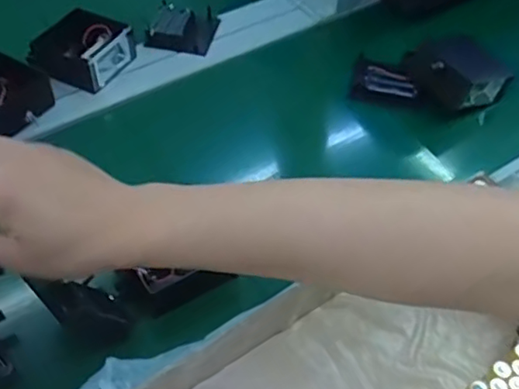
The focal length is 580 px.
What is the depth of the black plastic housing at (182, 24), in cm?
71.1
